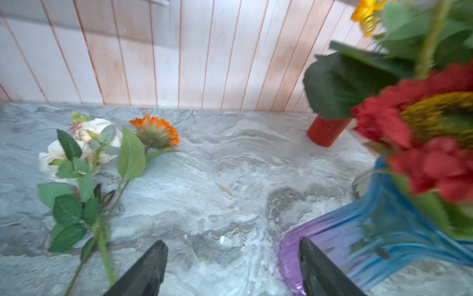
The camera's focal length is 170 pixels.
Locate the red flower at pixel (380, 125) relative to the gripper fingertips. Express the answer as x, y, z in centimeters on the camera axes x right, y down, z forward. (8.9, -6.6, 0.4)
What is the position of the broad leaf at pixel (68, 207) in centimeters, measured from the camera along the axes x right, y down, z forward? (-24.9, 7.7, 25.2)
